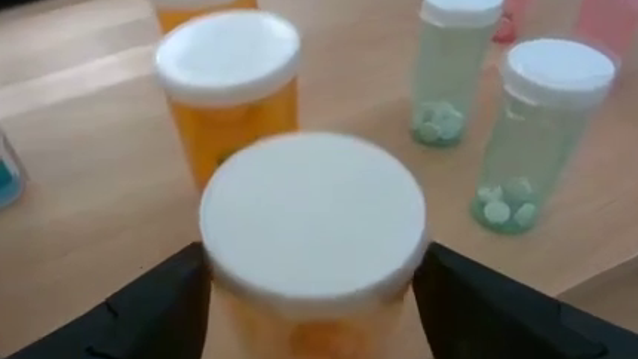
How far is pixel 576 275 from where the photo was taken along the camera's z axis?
16.3cm

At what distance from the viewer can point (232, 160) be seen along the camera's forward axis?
0.11 metres

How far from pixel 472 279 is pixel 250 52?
0.09 m

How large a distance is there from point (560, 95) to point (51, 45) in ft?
1.25

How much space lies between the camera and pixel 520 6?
0.26 metres

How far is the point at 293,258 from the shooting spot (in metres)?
0.09

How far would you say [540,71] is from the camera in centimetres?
13.6

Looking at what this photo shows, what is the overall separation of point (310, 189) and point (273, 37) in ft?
0.20

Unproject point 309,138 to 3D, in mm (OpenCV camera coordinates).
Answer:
(-3, -10, 114)

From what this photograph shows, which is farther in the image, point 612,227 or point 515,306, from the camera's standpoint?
point 612,227

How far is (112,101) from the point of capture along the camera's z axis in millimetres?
236

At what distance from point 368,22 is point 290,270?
0.741 ft

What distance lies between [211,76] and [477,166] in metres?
0.12

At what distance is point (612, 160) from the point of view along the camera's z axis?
0.659ft

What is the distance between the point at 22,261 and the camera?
0.541 ft

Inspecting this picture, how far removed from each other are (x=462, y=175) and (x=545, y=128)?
0.06 m

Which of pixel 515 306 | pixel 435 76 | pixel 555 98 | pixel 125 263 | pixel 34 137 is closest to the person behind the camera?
pixel 515 306

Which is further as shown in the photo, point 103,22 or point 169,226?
point 103,22

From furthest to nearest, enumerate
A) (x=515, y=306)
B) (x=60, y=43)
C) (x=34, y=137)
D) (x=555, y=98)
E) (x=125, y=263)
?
1. (x=60, y=43)
2. (x=34, y=137)
3. (x=125, y=263)
4. (x=555, y=98)
5. (x=515, y=306)

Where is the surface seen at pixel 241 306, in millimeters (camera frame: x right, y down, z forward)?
(-16, 25, 95)

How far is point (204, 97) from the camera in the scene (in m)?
0.13

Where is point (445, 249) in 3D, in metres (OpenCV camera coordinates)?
(0.026, 0.014, 0.101)
